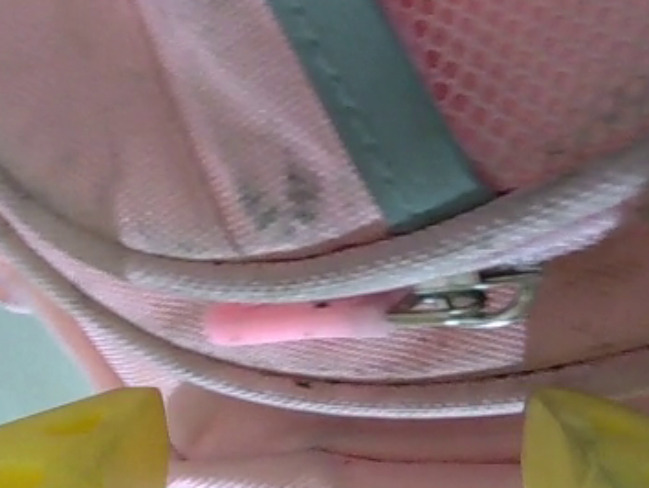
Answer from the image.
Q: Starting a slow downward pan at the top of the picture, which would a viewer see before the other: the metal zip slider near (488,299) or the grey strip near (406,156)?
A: the grey strip
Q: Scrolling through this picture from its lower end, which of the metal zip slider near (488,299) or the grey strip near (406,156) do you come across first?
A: the metal zip slider
